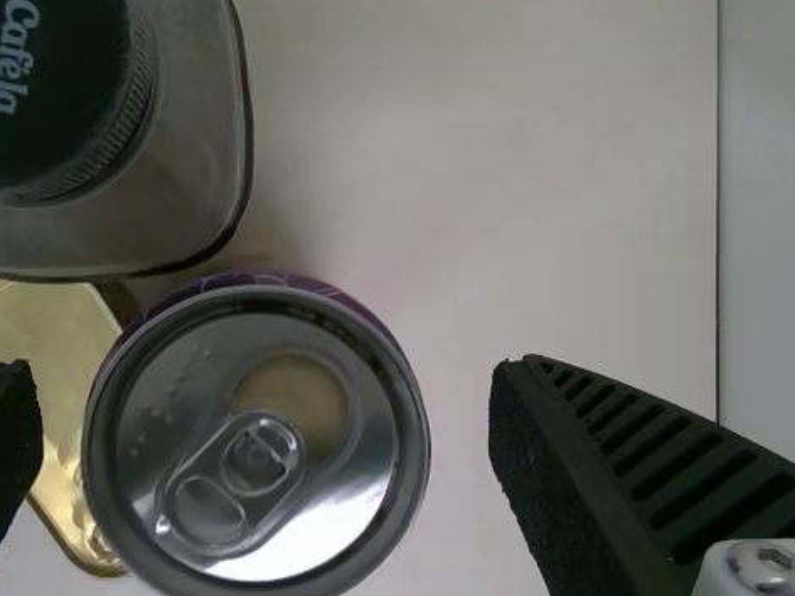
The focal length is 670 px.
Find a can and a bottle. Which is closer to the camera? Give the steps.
Can: at (256, 445), depth ≈ 10.5 cm
Bottle: at (48, 78), depth ≈ 8.2 cm
Comparison: 8.2 < 10.5
Answer: bottle
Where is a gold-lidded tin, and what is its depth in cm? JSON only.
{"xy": [59, 327], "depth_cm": 19.9}
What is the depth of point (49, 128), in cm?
8.3
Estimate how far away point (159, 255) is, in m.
0.127
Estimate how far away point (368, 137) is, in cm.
24.7
